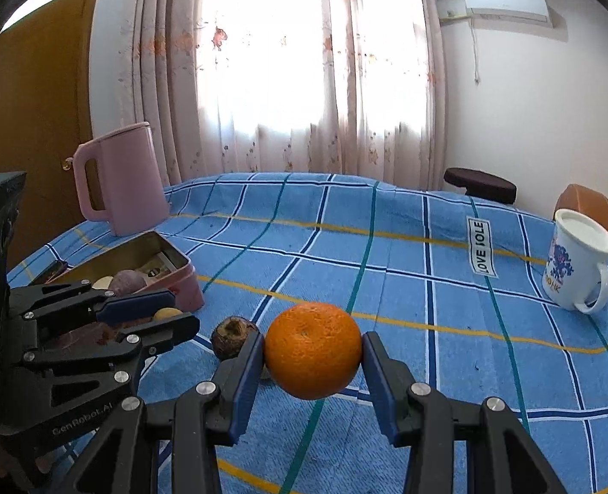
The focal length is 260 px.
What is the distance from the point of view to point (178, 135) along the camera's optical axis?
3.152 ft

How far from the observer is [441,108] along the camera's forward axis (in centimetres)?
182.4

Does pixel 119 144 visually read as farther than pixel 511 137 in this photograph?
No

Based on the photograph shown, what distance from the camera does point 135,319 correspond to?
0.143 meters

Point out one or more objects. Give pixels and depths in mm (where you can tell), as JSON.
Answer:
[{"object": "pink jug", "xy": [124, 177], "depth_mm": 404}, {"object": "white flowered mug", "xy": [573, 267]}, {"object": "tin", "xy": [180, 260]}, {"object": "dark stool", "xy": [481, 184], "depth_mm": 1533}]

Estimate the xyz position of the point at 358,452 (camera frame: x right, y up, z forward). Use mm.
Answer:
(31, -117, 114)

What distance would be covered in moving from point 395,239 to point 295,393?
27.6 centimetres

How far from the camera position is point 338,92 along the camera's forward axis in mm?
1257

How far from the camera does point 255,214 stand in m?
0.428

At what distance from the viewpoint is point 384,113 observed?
157.3 centimetres

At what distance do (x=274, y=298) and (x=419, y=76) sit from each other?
218.9 cm

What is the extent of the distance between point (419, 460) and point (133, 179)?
21.56 inches

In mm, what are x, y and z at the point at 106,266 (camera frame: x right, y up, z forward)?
(-265, -19, 277)

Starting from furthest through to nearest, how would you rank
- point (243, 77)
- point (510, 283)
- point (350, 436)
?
1. point (243, 77)
2. point (510, 283)
3. point (350, 436)

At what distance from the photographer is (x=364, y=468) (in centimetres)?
10.4

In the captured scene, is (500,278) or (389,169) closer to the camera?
(500,278)

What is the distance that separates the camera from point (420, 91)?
5.519ft

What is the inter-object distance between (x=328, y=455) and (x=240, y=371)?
0.291 feet
